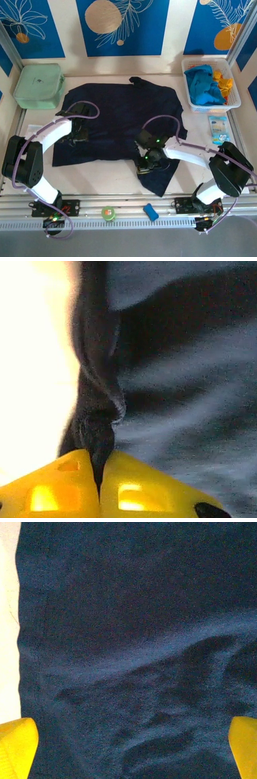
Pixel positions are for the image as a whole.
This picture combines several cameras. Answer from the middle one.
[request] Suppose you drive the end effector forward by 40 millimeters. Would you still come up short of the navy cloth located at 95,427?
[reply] no
